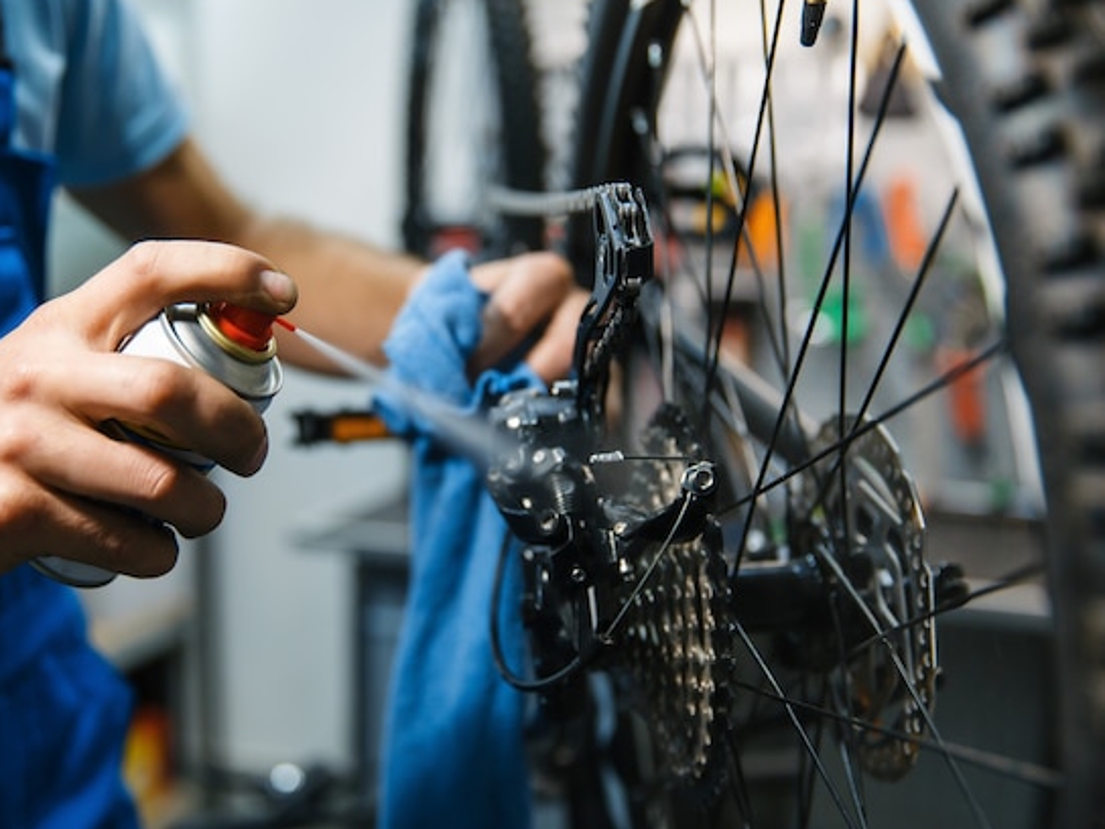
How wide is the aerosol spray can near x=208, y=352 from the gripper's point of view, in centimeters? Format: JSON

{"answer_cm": 5.9}

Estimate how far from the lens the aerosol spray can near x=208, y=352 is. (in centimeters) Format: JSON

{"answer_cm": 65.7}

